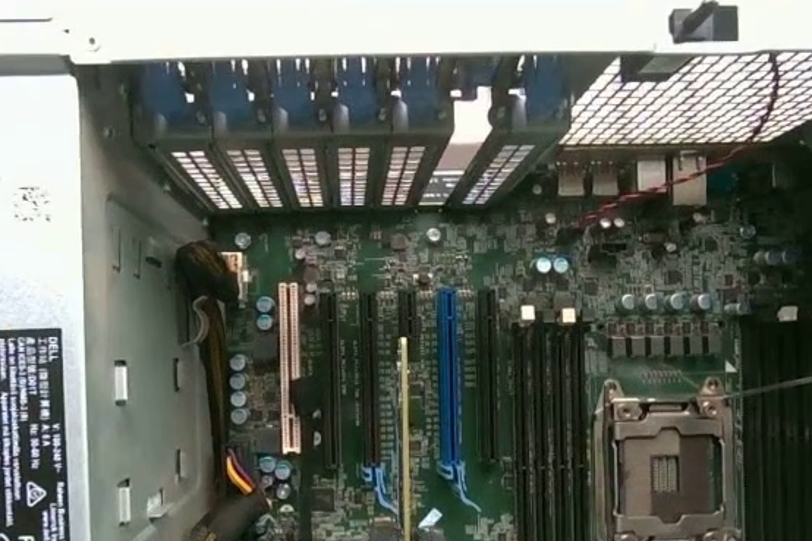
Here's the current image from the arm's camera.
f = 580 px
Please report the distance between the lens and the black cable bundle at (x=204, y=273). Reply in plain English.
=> In this image, the depth of the black cable bundle at (x=204, y=273) is roughly 0.234 metres.
